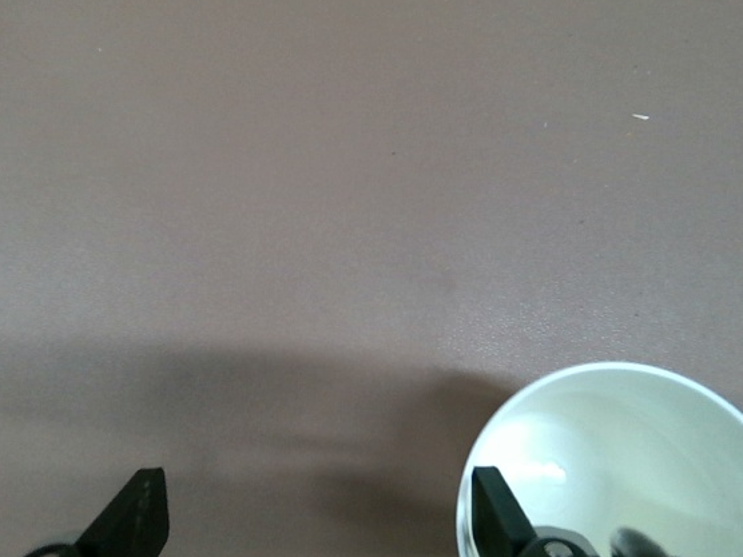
The white cup lies to the gripper's right.
Measured along the approach axis, the fingertips are short of the white cup by 19mm.
